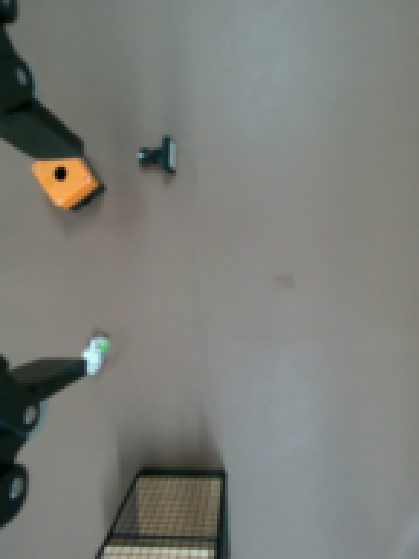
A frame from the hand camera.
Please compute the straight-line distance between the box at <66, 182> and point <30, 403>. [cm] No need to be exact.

Estimated: 49 cm.

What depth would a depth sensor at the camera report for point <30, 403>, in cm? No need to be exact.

About 11 cm.

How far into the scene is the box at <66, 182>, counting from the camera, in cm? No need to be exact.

Somewhere near 52 cm.

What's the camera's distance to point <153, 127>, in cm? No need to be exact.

Around 57 cm.

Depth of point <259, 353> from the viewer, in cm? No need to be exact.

I'd estimate 57 cm.

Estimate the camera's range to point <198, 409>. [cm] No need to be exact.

The depth is 59 cm.

